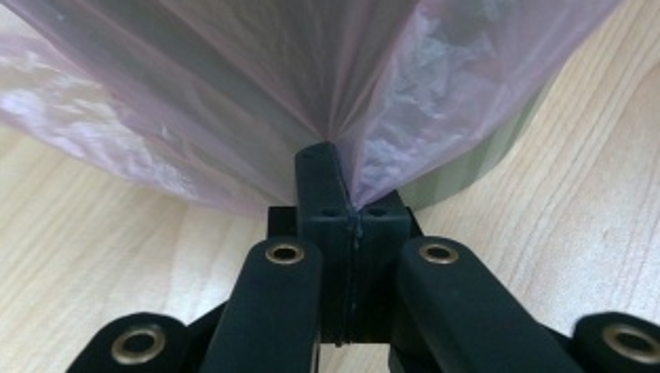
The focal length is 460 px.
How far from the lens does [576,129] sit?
16.8 cm

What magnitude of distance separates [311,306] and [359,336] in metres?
0.031

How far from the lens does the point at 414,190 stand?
0.150 metres

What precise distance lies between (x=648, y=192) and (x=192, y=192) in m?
0.156

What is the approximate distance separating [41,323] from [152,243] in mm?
49

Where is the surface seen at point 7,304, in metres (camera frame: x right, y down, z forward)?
(-0.123, 0.045, 0.166)

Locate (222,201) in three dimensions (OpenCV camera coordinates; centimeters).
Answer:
(-4.1, 0.5, 16.9)

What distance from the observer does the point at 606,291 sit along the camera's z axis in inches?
5.55

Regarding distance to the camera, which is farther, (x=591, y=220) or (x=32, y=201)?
(x=32, y=201)

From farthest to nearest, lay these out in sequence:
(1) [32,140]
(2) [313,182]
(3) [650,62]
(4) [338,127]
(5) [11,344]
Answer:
1. (1) [32,140]
2. (3) [650,62]
3. (5) [11,344]
4. (4) [338,127]
5. (2) [313,182]

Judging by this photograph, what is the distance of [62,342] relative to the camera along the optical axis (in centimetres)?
15.6

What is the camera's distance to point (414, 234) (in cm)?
9.2

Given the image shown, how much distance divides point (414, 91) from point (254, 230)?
8.4cm

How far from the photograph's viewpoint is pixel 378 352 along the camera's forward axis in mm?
141

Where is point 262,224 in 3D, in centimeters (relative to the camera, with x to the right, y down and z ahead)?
(-2.5, 1.4, 16.7)

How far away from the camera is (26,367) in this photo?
0.503 feet

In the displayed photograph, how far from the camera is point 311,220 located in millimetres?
85

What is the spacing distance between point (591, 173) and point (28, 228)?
0.707ft

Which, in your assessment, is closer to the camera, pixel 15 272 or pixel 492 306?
pixel 492 306

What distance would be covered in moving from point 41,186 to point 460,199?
175 millimetres

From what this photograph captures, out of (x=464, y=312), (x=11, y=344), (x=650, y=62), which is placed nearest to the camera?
(x=464, y=312)

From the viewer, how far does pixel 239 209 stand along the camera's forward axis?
0.169 meters

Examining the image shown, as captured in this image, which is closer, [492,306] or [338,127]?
[492,306]
